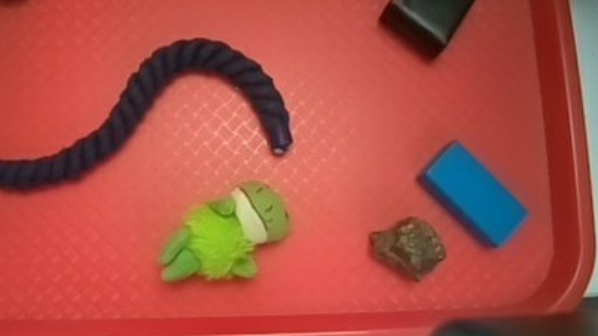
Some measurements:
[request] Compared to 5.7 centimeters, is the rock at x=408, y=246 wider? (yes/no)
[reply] No.
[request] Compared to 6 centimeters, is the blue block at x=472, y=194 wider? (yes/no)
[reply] No.
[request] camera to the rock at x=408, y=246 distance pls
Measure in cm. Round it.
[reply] 26 centimeters.
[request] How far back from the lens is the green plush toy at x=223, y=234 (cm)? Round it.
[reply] 26 centimeters.
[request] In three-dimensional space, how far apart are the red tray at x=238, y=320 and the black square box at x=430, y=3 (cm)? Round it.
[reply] 21 centimeters.
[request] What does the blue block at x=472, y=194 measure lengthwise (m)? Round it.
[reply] 0.06 meters.
